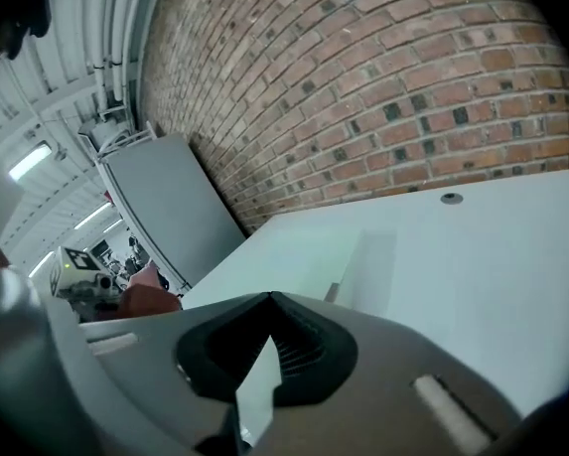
Q: Is the surface at (340, 313) less than 20 centimetres away from where the picture was taken? Yes or no?
A: yes
Q: How far into the scene is the surface at (341, 190), counting from the camera? Spell it out.
A: fifty-three centimetres
Q: how far away is the surface at (293, 247) from the camera in this shot
Spell it out.
A: forty-six centimetres
Q: Which is nearest the camera out of the surface at (235, 218) and the surface at (388, 264)?
A: the surface at (388, 264)
Q: Which would the camera see as farther away: the surface at (275, 221) or the surface at (350, 157)?
A: the surface at (275, 221)
